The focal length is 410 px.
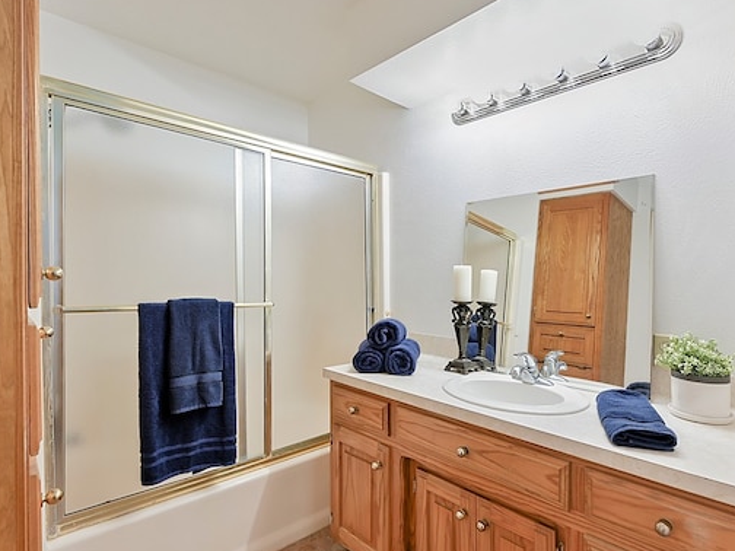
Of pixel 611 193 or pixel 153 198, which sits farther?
pixel 153 198

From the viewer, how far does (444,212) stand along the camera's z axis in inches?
82.0

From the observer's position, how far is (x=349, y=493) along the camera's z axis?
1.69 meters

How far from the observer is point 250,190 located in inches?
85.1

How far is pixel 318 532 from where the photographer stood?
2044 mm

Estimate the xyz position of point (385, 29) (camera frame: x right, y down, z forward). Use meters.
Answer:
(0.08, -1.06, 1.82)

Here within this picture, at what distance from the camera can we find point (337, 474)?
1.75 metres

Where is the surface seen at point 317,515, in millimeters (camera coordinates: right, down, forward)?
(-249, 1217, 2076)

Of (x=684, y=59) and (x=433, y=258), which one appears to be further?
(x=433, y=258)

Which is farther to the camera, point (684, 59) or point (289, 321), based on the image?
point (289, 321)

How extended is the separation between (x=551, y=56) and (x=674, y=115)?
52 cm

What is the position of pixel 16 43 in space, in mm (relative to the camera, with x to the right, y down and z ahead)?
(-471, -313, 597)

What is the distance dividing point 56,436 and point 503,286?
181cm

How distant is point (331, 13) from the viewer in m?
1.99

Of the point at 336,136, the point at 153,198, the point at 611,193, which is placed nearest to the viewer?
the point at 611,193

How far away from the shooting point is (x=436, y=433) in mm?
1362

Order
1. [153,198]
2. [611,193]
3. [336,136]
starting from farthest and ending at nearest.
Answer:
1. [336,136]
2. [153,198]
3. [611,193]

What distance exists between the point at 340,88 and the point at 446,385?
191cm

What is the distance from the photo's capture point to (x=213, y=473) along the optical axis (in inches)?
71.2

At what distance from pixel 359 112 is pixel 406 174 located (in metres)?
0.52

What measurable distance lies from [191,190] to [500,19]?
170cm

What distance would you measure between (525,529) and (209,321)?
1.34 metres

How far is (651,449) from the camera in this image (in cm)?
92
